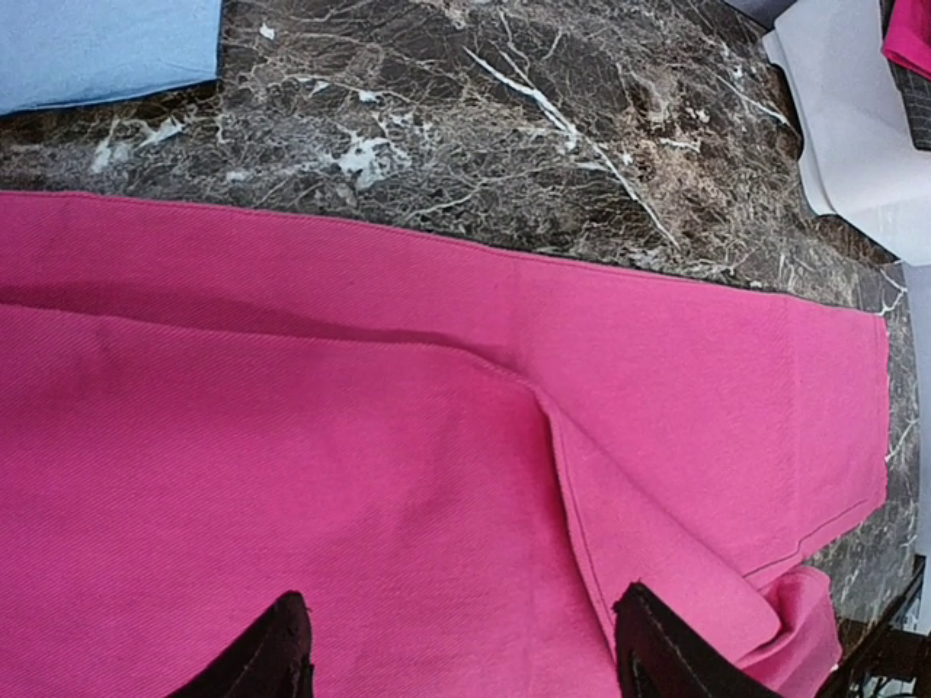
Operator: Please report the distance between the fingertips and the magenta cloth seen at [451, 439]. Use cm. Just the number.
Robot: 11
